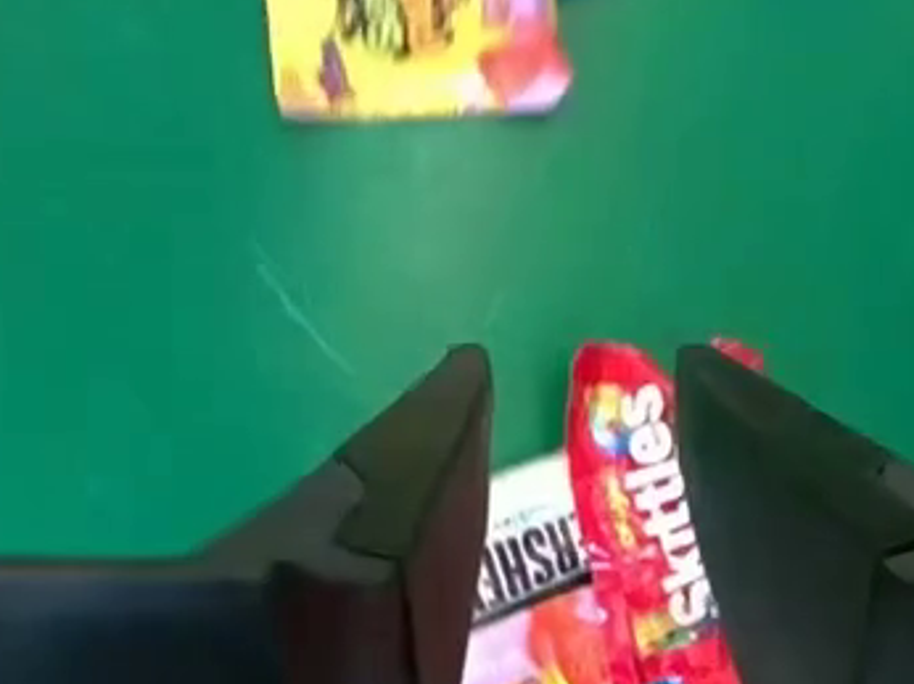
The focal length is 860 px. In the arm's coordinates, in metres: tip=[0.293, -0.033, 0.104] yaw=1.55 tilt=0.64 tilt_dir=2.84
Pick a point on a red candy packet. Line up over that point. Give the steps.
Red candy packet: pixel (640, 524)
Where the gripper would land: (466, 430)
Gap right in the picture ≈ 0.040 m
Gap up in the picture ≈ -0.023 m
Picture right, in the arm's axes = (cos(yaw), sin(yaw)) = (cos(1.55), sin(1.55)) = (0.021, 1.000)
Picture up, in the arm's axes = (-sin(yaw), cos(yaw)) = (-1.000, 0.021)
Move = gap right × picture right + gap up × picture up = 0.040 × (0.021, 1.000) + (-0.023) × (-1.000, 0.021) = (0.024, 0.040) m
New position = tip + move = (0.293, -0.033) + (0.024, 0.040) = (0.317, 0.007) m
Length of the move = √(0.024² + 0.040²) = 0.047 m
Lined up before moving (within 0.02 m)? 0.047 ≥ 0.02, so no
